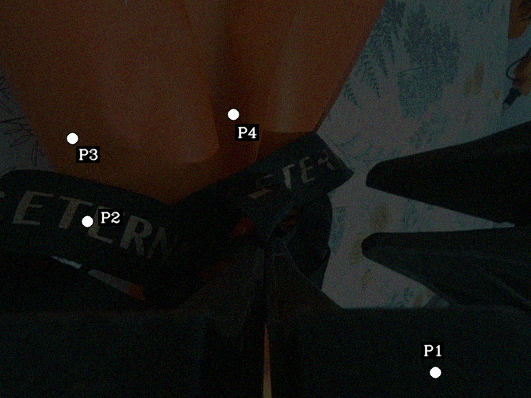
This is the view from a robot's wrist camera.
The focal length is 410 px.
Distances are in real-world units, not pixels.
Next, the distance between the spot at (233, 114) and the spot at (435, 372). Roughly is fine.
129 mm
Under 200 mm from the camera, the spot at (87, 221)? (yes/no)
yes
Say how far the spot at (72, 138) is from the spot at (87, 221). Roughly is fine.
22 mm
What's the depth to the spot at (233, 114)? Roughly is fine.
149 mm
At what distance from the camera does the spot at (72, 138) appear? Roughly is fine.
108 mm
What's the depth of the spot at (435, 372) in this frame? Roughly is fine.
31 mm
